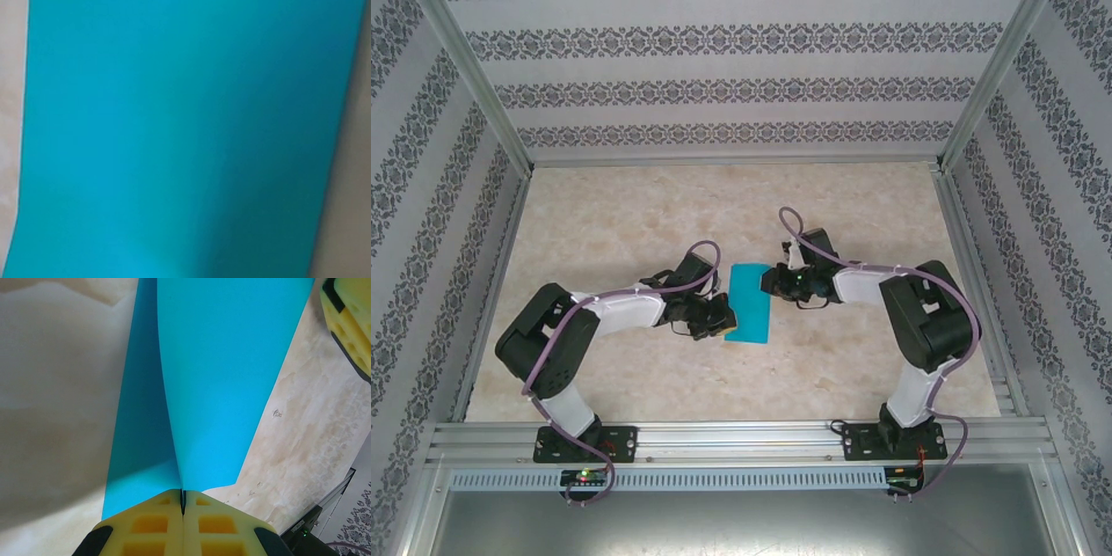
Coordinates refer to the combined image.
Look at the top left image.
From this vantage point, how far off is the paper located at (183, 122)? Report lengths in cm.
10.7cm

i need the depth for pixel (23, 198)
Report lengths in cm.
15.3cm

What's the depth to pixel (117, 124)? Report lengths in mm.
121mm

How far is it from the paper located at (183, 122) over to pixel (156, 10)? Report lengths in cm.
2.6cm

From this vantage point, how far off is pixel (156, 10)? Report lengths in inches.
4.3in

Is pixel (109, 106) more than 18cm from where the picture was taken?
no

